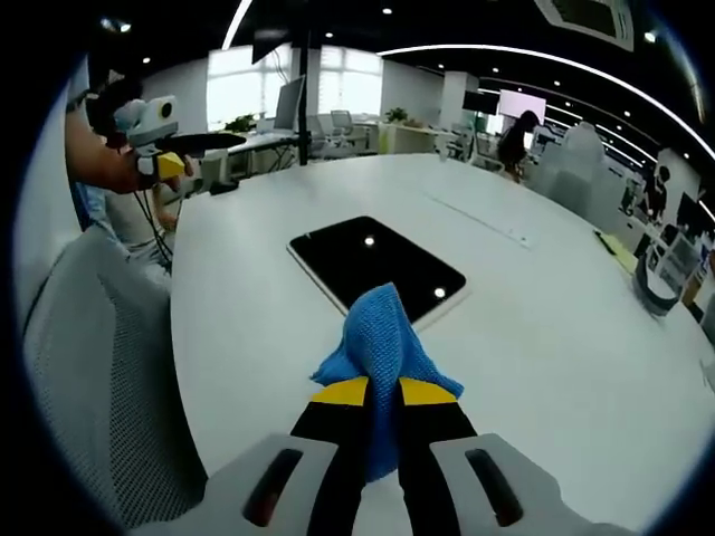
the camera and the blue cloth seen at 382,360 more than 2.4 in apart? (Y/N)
Y.

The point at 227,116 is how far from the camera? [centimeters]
Approximately 296.8 cm.

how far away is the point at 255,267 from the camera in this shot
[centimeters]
Approximately 30.7 cm.

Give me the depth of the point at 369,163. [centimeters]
Approximately 81.3 cm.

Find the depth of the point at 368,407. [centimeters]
Approximately 8.8 cm.

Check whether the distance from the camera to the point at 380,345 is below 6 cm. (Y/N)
N.

